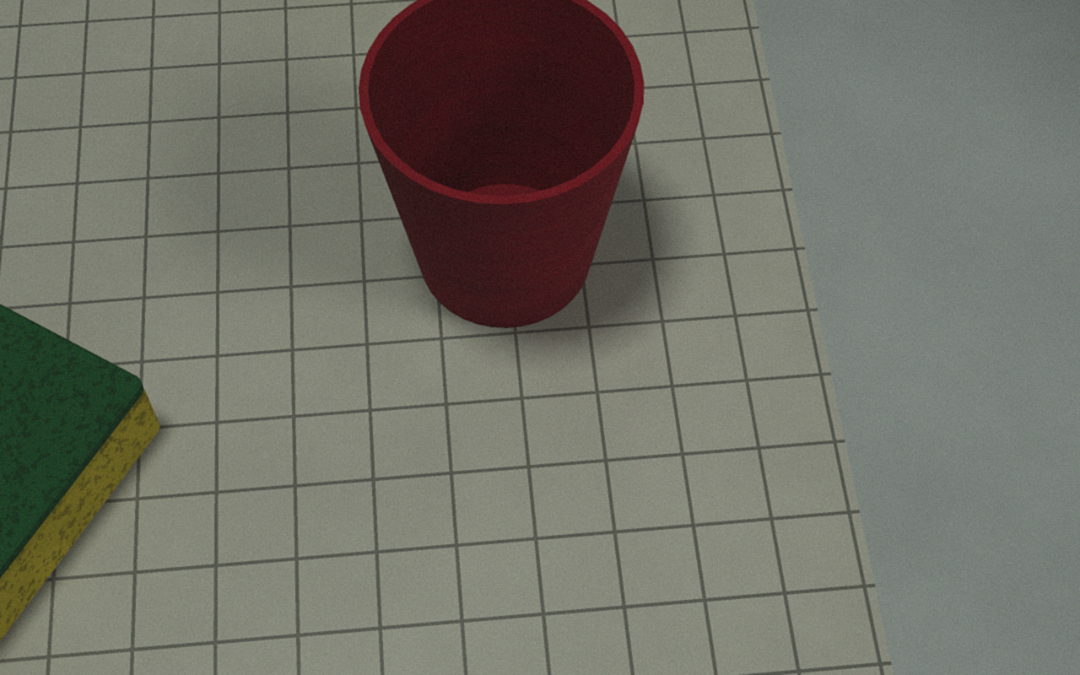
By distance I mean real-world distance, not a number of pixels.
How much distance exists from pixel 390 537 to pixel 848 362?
170 mm

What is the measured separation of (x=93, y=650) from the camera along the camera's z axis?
0.508m

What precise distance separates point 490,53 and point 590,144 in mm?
46

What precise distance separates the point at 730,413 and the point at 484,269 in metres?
0.100

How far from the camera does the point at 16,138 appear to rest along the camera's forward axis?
0.607 meters

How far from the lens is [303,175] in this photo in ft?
1.966

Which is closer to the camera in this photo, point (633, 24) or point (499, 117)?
point (499, 117)

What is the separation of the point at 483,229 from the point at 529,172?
0.319 ft

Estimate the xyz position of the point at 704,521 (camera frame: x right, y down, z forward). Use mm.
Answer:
(54, 61, 531)

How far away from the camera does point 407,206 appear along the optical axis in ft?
1.664

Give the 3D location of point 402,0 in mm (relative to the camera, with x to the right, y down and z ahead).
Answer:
(-55, -134, 642)

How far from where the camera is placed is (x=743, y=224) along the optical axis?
0.590m

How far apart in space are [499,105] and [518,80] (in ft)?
0.045

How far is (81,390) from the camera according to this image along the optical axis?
0.516 m

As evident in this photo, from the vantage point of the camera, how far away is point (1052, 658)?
0.510 metres

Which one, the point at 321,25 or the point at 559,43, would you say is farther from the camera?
the point at 321,25

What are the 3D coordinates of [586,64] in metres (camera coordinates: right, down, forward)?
(0.015, -0.090, 0.531)

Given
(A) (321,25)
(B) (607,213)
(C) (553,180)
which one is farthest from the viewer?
(A) (321,25)

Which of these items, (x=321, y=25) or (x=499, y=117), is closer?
(x=499, y=117)

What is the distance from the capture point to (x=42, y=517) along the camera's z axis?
1.629ft

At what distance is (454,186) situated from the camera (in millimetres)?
584

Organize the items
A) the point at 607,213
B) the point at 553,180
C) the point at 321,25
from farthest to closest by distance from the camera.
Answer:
the point at 321,25 > the point at 553,180 > the point at 607,213

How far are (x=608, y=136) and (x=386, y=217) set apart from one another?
0.325 ft
